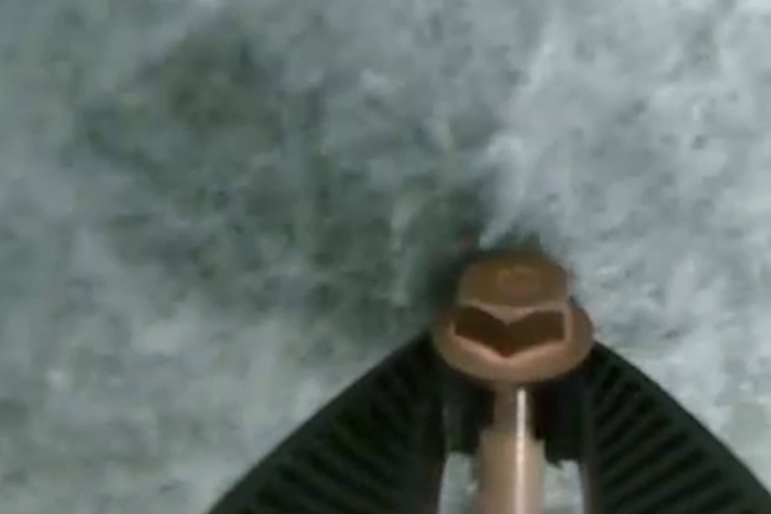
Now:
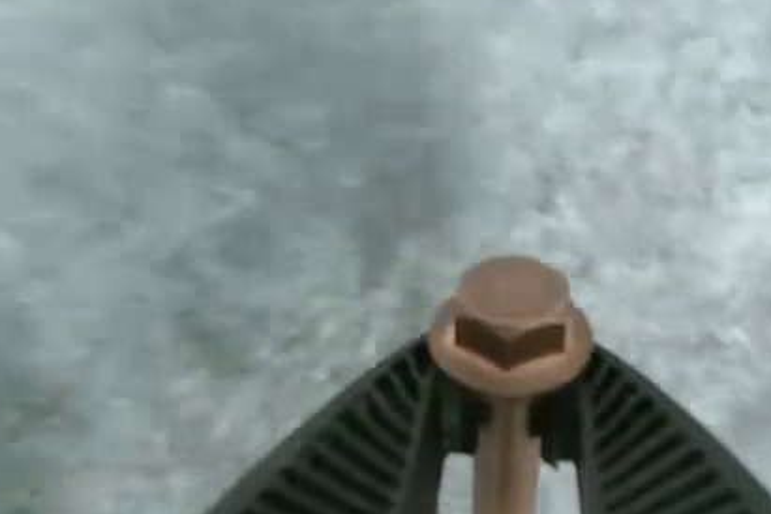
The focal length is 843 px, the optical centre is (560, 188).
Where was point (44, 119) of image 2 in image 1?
out of view
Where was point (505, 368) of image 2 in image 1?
moved
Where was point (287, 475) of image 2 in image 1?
on the gripper
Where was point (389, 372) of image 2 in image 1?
on the gripper
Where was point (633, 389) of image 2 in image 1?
on the gripper
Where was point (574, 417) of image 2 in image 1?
on the gripper
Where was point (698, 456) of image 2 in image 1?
on the gripper
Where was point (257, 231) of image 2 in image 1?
out of view
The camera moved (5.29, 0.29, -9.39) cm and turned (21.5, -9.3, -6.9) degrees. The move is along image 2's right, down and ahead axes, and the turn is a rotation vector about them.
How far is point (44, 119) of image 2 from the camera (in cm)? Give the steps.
Match in image 1: out of view, so can't triangulate
Depth ≈ 20.6 cm
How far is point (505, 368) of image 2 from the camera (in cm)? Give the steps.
Match in image 1: it moved, so can't triangulate
Depth ≈ 10.4 cm
